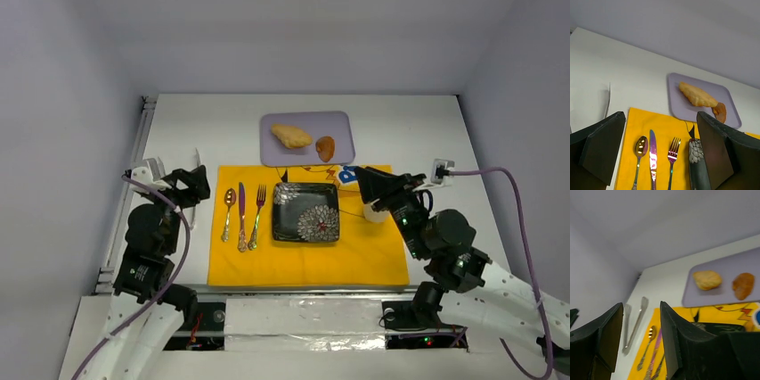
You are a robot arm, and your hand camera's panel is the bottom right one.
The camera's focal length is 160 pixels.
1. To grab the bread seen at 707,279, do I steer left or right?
right
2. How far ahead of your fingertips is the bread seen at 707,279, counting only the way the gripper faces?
0.273 m
